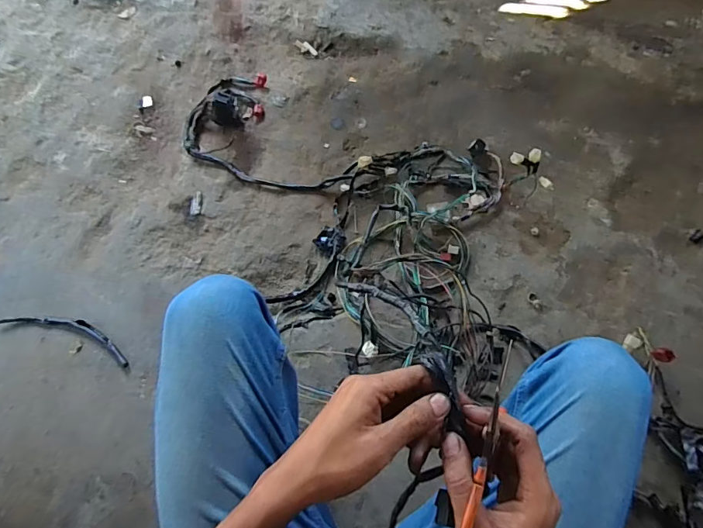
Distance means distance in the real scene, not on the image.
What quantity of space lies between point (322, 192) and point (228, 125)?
287mm

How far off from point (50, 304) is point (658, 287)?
3.833 ft

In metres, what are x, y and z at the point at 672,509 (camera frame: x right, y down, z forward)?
(0.497, 0.379, 0.657)

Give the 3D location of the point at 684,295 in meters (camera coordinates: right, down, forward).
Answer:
(0.635, 0.059, 0.796)

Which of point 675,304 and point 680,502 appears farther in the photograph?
point 675,304

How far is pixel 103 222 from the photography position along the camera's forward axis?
0.969 m

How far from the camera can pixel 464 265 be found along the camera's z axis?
852mm

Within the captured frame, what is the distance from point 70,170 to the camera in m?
1.025

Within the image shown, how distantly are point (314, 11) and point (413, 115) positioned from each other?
16.05 inches

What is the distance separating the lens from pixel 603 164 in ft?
2.995

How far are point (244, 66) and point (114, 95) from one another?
0.316 m

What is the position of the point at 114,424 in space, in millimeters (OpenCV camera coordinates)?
(-401, 274, 808)

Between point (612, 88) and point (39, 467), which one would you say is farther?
point (612, 88)

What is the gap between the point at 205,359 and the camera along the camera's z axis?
45.3 cm

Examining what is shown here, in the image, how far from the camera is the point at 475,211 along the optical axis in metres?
0.879

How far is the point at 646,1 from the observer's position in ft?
3.402

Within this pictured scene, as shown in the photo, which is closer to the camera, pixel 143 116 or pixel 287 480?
pixel 287 480

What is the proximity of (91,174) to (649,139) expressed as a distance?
1.226 m

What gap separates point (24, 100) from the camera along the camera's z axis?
111.2 cm

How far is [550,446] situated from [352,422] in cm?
23.0

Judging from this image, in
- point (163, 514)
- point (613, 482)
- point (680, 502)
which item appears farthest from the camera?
point (680, 502)

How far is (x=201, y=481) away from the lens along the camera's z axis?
0.453m

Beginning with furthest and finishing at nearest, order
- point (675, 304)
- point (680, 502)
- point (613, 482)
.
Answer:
point (675, 304) → point (680, 502) → point (613, 482)
